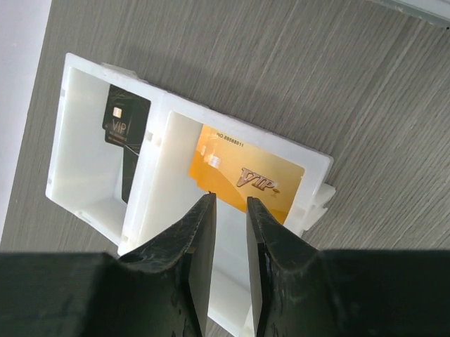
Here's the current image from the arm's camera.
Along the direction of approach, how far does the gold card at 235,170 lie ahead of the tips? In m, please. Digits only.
0.065
